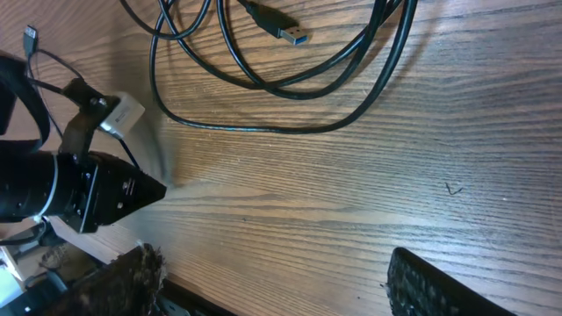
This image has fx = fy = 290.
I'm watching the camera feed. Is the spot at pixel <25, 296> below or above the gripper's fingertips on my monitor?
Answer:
below
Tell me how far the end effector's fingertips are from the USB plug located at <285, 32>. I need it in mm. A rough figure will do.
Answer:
142 mm
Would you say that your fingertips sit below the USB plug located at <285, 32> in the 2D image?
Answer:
yes
